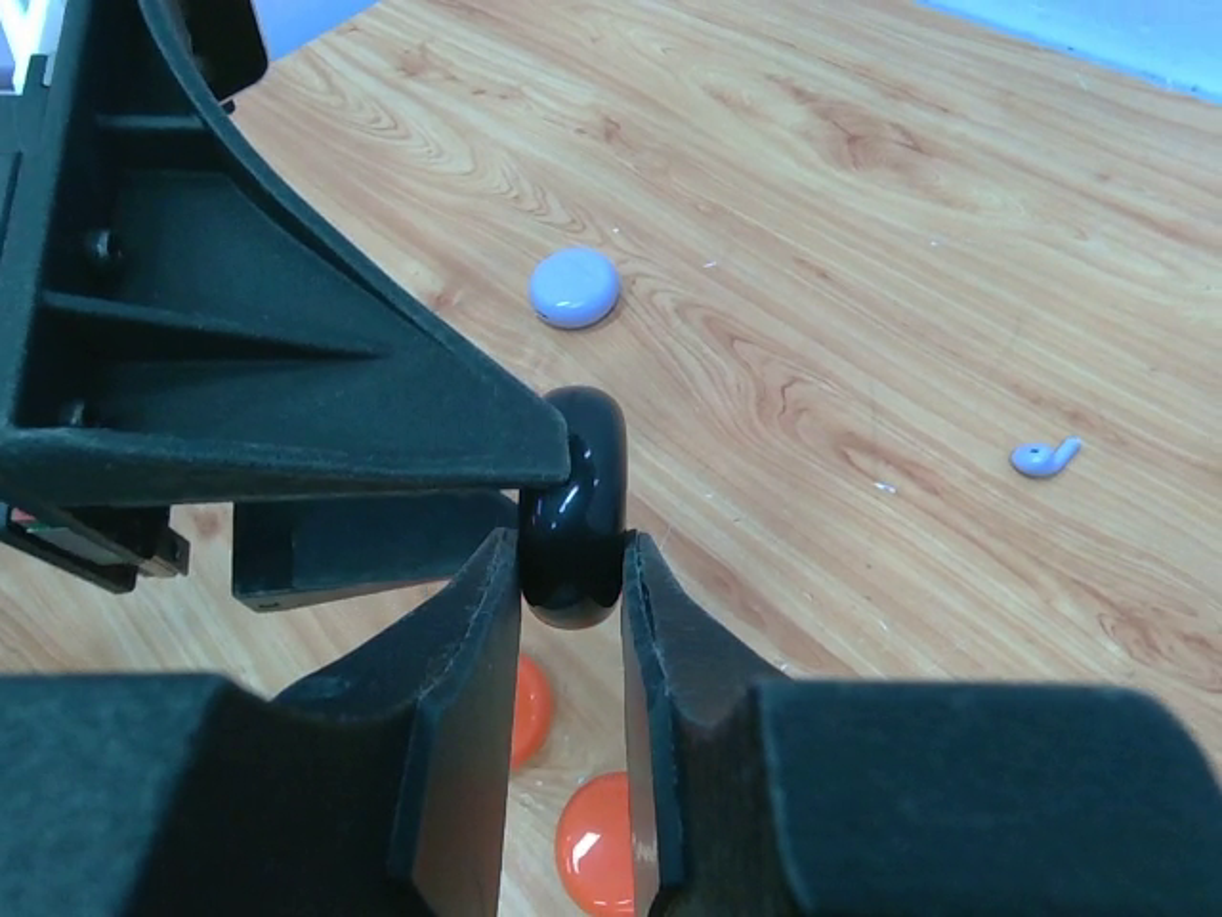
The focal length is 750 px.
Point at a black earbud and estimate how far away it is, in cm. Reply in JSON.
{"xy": [569, 524], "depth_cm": 13.0}
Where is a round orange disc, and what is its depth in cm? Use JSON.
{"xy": [531, 698], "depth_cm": 29.2}
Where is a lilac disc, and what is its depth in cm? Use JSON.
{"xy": [575, 281], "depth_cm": 40.6}
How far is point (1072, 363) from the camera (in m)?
0.37
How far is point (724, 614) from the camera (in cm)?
31.9
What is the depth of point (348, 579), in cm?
18.5
